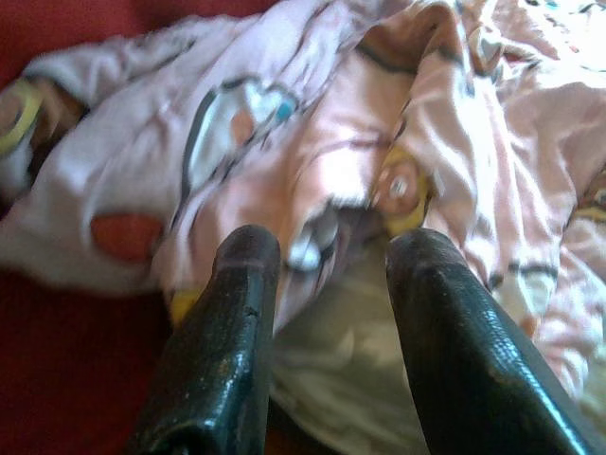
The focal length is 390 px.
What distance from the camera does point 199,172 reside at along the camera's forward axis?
338mm

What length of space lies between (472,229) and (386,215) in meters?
0.073

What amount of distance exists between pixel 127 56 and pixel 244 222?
19.3cm

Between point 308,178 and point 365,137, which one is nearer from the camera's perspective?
point 308,178

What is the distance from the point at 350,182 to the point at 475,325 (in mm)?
231

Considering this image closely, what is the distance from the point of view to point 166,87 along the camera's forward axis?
1.155 ft

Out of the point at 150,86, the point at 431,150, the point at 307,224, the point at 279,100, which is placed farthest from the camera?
the point at 279,100

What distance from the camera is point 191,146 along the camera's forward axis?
33.6 cm

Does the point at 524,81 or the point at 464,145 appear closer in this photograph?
the point at 464,145

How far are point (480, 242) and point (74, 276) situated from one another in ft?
1.143

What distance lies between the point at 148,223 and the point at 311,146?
0.154m

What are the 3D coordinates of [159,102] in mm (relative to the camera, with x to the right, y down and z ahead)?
(-132, -114, 342)

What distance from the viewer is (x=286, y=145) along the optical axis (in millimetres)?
356

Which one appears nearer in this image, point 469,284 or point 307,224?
point 469,284

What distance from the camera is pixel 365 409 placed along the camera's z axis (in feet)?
1.189

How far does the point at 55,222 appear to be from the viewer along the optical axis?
301mm

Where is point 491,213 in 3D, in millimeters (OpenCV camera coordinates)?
(156, -13, 319)

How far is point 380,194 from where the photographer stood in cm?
29.8

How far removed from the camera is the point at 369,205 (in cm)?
29.7

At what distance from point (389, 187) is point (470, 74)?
0.503 feet

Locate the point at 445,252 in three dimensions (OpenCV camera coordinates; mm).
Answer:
(31, 5, 84)

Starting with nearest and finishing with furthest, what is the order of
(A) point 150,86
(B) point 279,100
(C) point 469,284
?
(C) point 469,284 → (A) point 150,86 → (B) point 279,100

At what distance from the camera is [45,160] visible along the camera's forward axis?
0.299 metres
